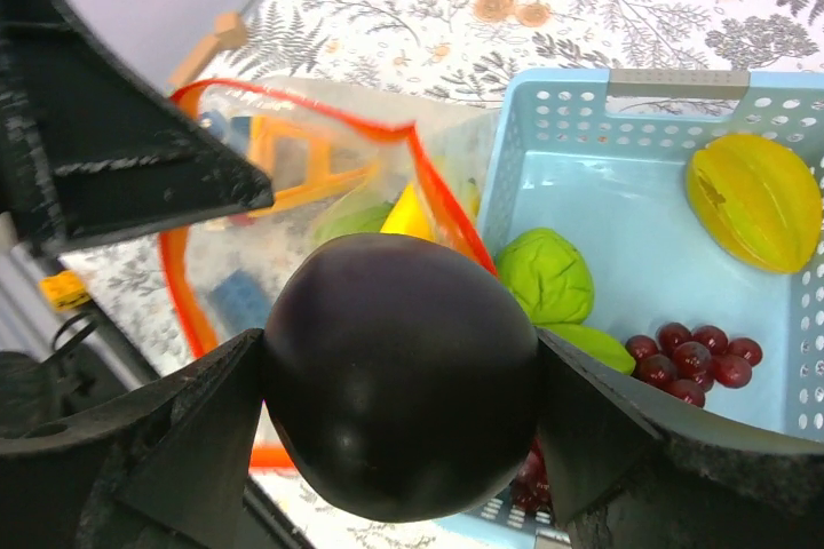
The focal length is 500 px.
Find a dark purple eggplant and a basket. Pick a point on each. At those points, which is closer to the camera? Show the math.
Dark purple eggplant: at (403, 371), depth ≈ 10.7 cm
Basket: at (585, 180), depth ≈ 38.8 cm
Compare the depths: 10.7 < 38.8
Answer: dark purple eggplant
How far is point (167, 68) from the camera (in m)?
0.577
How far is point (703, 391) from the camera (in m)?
0.284
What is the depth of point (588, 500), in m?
0.102
